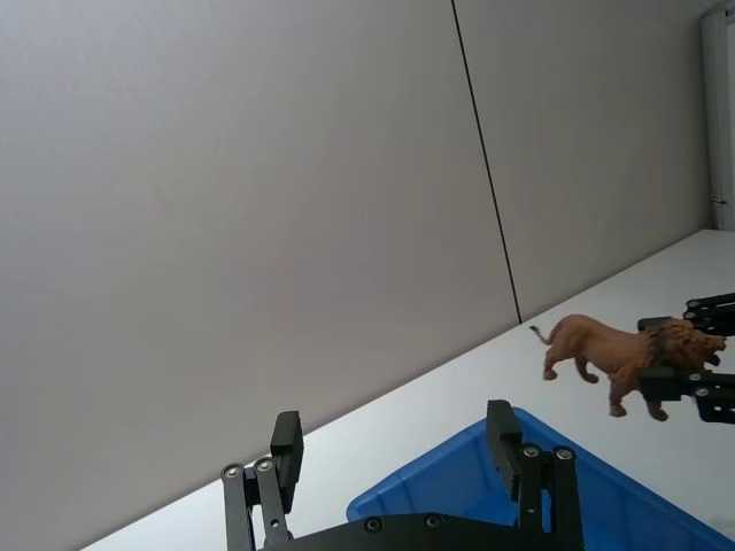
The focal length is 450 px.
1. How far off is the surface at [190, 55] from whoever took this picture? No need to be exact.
0.47 m
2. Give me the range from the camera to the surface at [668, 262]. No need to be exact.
0.74 m
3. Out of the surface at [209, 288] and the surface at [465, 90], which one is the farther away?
the surface at [465, 90]
